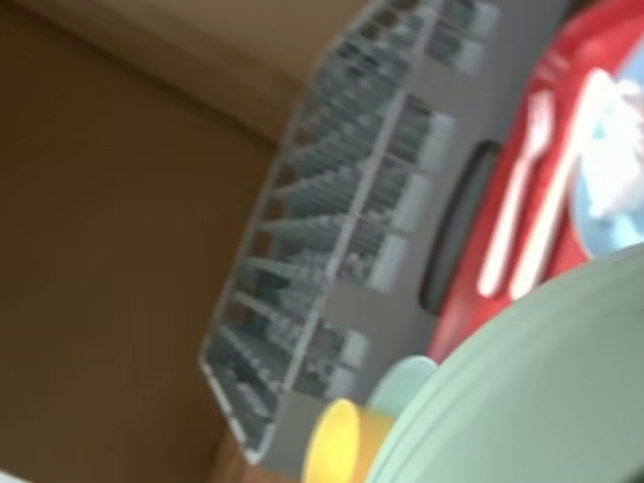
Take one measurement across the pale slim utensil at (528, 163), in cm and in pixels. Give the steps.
Real size ~ 16.0 cm
Edges: (490, 296), (549, 91)
Size in the image = sqrt((549 - 490)**2 + (296 - 91)**2) = 213 px
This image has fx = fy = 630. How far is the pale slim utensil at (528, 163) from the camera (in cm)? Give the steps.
Depth = focal length * real size / size in the image = 630 * 16.0 / 213 = 47.3 cm
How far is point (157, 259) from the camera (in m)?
1.036
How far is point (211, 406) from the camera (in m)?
1.077
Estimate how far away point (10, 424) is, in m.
0.976
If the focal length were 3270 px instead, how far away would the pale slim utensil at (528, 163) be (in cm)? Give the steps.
Depth = focal length * real size / size in the image = 3270 * 16.0 / 213 = 245.6 cm
